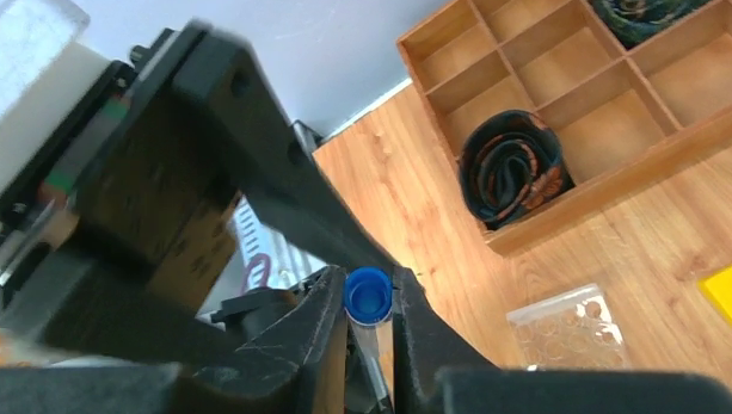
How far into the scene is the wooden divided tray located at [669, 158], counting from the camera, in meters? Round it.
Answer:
0.39 m
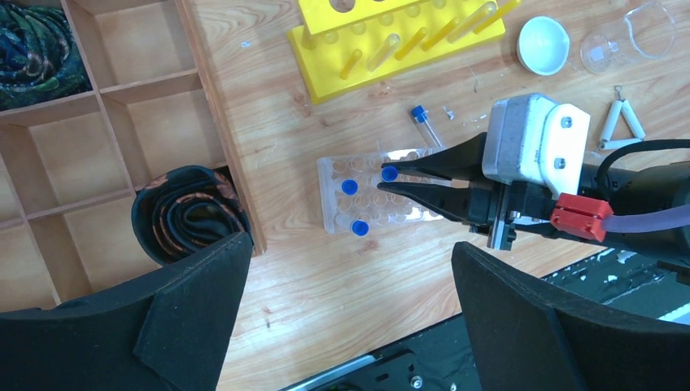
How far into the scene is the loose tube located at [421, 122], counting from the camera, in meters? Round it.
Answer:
0.38 m
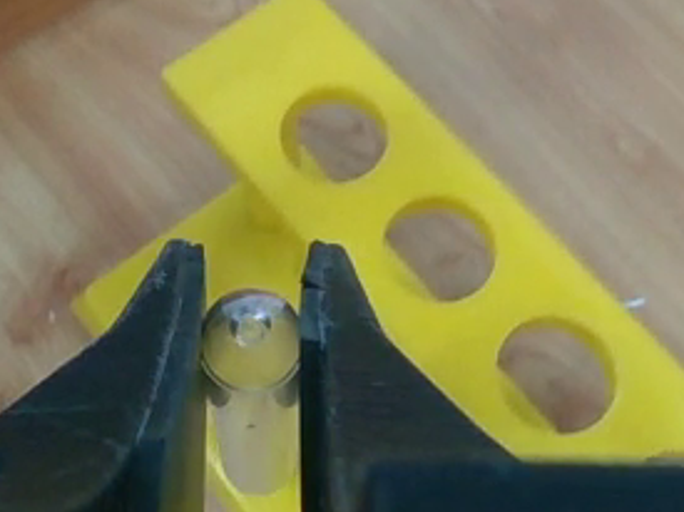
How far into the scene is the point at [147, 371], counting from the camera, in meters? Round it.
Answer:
0.10 m
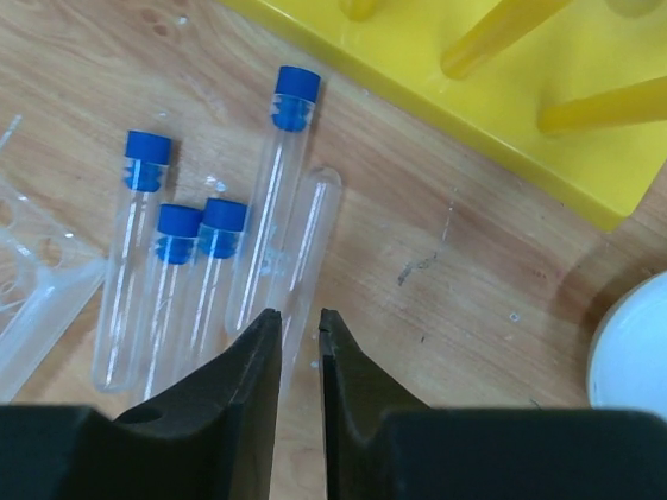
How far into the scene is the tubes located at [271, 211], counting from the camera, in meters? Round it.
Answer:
0.16 m
